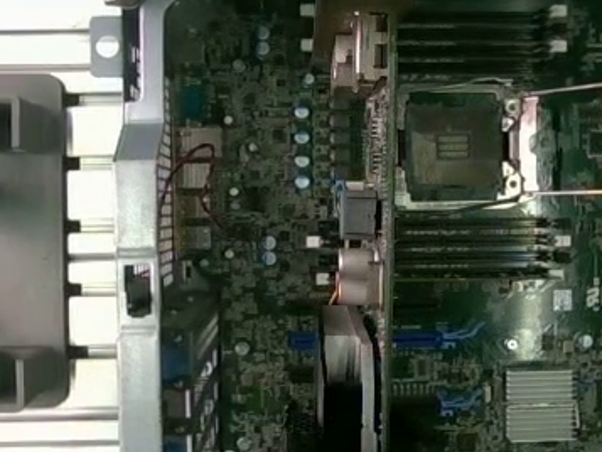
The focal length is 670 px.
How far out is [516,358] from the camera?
40.3cm

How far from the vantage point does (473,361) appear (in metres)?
0.403

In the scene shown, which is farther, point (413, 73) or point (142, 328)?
point (413, 73)

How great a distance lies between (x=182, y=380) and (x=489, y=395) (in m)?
0.203

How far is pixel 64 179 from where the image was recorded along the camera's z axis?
41.9 centimetres

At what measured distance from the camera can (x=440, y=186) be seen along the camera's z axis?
15.74 inches

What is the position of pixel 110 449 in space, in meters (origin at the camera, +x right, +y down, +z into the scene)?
(-0.121, 0.142, 0.423)

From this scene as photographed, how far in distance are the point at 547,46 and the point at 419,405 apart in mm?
229

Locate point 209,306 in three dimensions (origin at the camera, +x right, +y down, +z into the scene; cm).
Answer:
(-5.1, 4.5, 37.2)

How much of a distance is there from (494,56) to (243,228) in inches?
7.20

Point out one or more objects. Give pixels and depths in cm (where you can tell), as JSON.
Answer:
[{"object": "motherboard", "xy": [540, 292], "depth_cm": 40.2}, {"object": "gpu", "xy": [354, 375]}]

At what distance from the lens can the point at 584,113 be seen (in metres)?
0.400

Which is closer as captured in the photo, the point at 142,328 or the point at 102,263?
the point at 142,328

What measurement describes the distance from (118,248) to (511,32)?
272 millimetres

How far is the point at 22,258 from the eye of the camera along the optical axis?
1.368ft

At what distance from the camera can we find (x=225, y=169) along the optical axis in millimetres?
400

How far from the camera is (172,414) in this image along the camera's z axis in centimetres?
29.5

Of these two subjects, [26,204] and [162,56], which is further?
[26,204]
